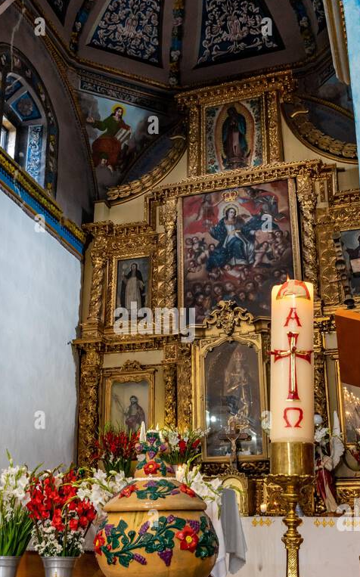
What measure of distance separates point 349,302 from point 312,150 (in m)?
2.97

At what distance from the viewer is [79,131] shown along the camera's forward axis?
12.9m

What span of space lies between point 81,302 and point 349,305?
478 centimetres

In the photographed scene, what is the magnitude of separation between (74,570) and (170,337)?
22.6 feet

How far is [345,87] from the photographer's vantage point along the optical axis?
1259cm

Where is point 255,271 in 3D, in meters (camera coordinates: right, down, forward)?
(1.24, -0.26, 11.60)

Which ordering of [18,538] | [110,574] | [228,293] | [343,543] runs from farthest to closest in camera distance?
[228,293], [343,543], [18,538], [110,574]

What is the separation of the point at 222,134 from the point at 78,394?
5335mm

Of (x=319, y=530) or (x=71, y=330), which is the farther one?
(x=71, y=330)

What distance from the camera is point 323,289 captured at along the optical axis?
11.1 m

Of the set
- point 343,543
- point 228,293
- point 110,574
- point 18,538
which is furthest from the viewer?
point 228,293

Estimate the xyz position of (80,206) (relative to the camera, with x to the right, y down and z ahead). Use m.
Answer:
(-1.84, -1.50, 12.90)

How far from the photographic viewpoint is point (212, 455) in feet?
34.2

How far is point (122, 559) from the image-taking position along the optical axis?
1.87 metres

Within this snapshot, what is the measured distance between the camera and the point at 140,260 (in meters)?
12.6

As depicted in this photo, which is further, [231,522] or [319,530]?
[319,530]

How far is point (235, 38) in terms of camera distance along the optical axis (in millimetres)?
13047

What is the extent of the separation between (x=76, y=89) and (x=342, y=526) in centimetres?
886

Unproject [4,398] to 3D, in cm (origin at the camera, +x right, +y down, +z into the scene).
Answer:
(-243, 152, 938)

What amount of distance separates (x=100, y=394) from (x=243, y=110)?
5.70 metres

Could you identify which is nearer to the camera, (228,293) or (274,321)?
(274,321)

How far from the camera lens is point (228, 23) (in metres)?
12.9

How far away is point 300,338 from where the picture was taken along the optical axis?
6.79 ft
